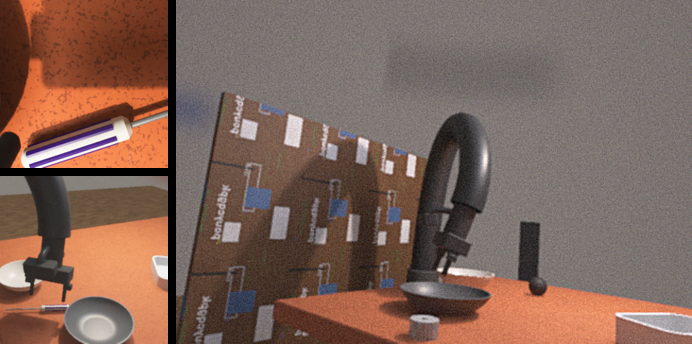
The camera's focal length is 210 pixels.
The camera sees the spot at (24, 99) at a depth of 5.5 inches.
The depth of the spot at (55, 165) is 5.6 inches.
The camera is separated from the spot at (70, 149) by 4.9 inches.
The spot at (111, 32) appears at a camera distance of 5.3 inches.
The real-world distance between the spot at (55, 165) and the screwdriver @ (100, 135) is approximately 1.7 inches.
The z-distance from the camera to the screwdriver @ (100, 135) is 4.8 inches.
The spot at (115, 107) is at a depth of 5.4 inches.
